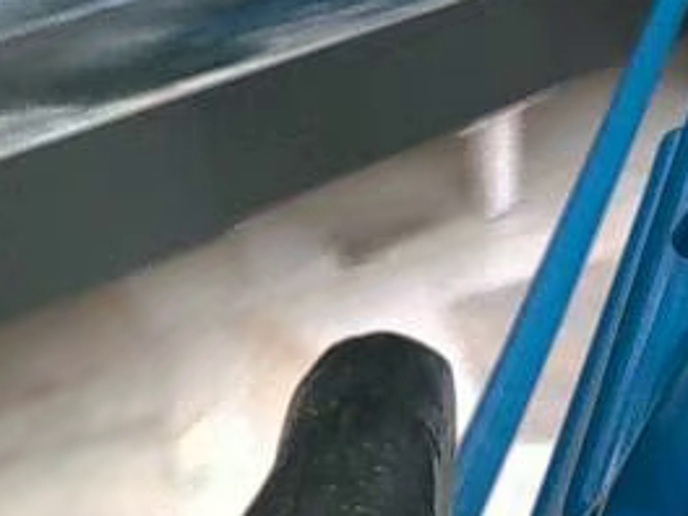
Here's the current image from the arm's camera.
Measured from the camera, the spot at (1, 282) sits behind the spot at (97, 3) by 78.5 cm.
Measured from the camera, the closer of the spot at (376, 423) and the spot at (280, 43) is the spot at (376, 423).
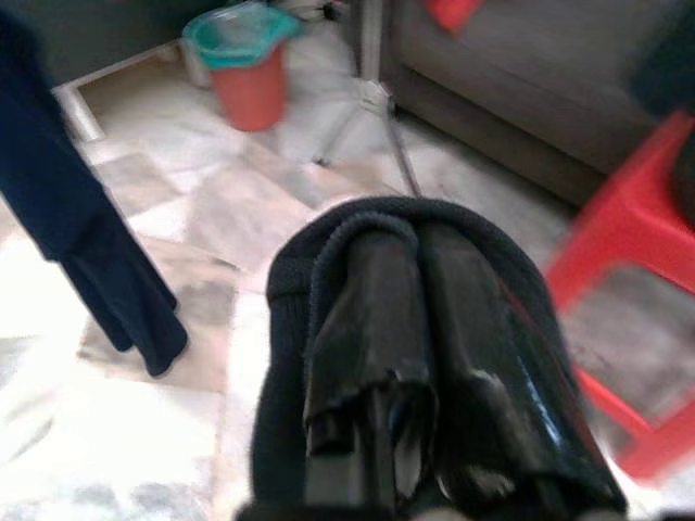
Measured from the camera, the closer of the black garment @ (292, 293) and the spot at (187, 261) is the black garment @ (292, 293).
